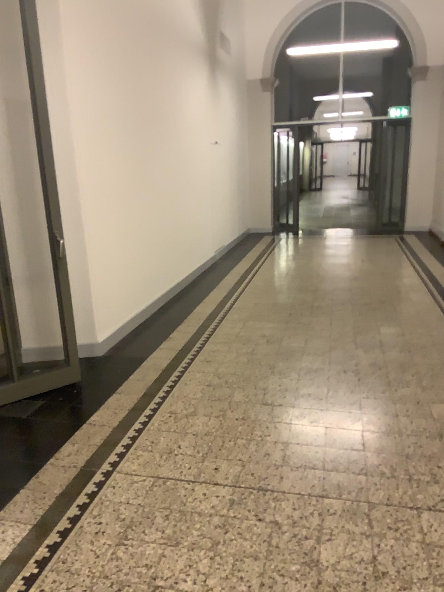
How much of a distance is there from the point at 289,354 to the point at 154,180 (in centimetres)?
231

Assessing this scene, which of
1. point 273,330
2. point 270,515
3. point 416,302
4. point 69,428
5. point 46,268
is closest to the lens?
point 270,515

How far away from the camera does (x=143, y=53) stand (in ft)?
15.4

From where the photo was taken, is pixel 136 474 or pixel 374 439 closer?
pixel 136 474

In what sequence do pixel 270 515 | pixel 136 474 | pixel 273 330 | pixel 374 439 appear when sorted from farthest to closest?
pixel 273 330 → pixel 374 439 → pixel 136 474 → pixel 270 515

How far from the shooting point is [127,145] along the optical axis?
4.32 m

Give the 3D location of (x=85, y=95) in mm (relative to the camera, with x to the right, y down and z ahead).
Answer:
(-1006, -1446, 3619)

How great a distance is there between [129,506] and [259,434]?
84 centimetres

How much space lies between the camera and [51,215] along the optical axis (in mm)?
3117

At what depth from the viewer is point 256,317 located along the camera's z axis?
469 centimetres

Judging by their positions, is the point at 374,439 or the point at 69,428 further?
the point at 69,428

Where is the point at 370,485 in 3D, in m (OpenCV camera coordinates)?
(0.69, 0.91, 2.25)

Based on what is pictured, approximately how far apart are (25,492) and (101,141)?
2662mm

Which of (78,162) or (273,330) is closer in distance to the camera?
(78,162)

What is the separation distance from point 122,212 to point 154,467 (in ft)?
8.14

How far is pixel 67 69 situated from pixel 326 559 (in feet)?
10.9

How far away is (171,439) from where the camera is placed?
8.85ft

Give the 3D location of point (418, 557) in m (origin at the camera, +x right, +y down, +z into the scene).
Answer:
(0.75, 1.02, 1.85)

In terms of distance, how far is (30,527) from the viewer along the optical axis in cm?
206

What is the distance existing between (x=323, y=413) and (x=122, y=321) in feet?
7.11

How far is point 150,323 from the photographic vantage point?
4.65m

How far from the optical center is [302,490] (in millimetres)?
2238

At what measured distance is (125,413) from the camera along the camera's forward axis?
9.82ft
